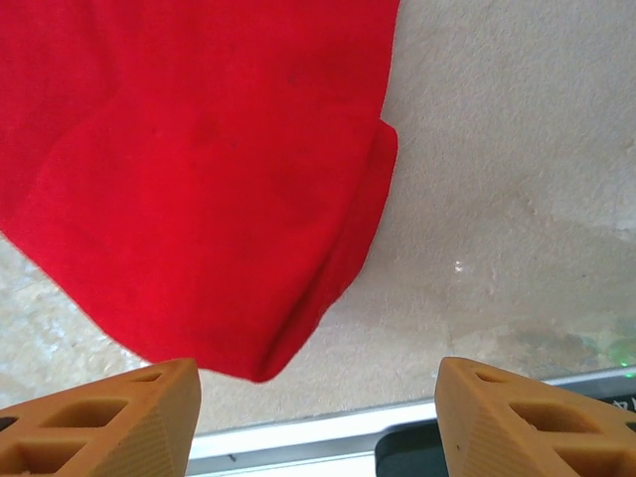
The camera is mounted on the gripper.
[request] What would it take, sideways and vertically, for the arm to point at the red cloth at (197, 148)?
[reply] 38 millimetres to the left, then 42 millimetres up
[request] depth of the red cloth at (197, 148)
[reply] approx. 121 millimetres
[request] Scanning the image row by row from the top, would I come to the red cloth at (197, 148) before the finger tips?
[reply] yes
